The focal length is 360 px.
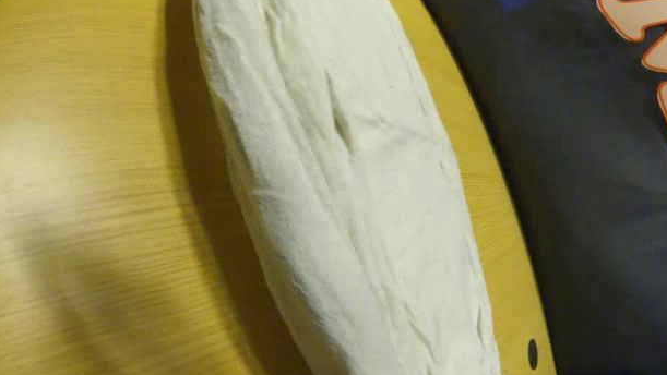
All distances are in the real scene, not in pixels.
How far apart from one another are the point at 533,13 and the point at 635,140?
1.118ft

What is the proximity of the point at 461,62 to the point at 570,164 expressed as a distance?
33.1cm

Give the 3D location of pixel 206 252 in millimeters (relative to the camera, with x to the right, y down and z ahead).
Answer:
(-59, 31, 152)

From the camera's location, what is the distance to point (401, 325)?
229 millimetres

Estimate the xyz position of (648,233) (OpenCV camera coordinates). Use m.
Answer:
(0.546, 0.060, 0.428)

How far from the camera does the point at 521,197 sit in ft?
2.02

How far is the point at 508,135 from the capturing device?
62.8cm

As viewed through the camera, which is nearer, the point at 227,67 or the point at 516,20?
the point at 227,67

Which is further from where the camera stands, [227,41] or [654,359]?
[654,359]

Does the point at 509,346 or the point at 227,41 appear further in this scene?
the point at 509,346

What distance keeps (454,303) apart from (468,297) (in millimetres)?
40

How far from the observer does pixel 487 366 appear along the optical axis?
299mm

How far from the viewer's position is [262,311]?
15.7 cm

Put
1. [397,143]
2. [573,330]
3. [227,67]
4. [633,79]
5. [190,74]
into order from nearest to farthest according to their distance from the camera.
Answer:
[227,67]
[190,74]
[397,143]
[633,79]
[573,330]

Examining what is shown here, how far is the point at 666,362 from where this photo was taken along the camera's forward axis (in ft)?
1.21

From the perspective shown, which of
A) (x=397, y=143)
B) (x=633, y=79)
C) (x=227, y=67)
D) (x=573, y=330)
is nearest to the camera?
(x=227, y=67)

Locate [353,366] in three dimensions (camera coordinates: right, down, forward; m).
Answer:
(0.005, 0.069, 0.106)

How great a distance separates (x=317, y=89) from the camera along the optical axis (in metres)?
0.24

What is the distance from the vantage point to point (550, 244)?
0.57m

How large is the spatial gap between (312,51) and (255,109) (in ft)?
0.46

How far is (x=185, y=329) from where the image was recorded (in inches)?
5.04

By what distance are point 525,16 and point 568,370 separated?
86.6cm

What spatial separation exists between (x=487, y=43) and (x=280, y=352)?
725 mm
